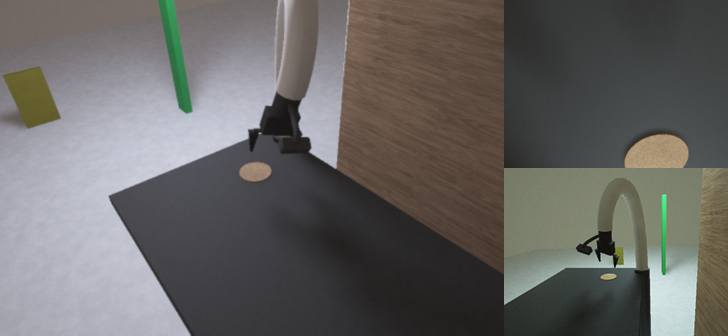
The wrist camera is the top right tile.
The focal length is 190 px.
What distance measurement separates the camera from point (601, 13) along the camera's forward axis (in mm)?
180

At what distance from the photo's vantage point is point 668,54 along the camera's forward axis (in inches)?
7.64

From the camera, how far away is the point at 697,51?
0.633 ft

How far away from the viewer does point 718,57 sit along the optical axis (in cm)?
19.5

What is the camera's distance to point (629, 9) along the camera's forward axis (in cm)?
17.9

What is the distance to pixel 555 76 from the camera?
20.2cm

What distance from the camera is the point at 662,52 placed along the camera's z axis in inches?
7.61
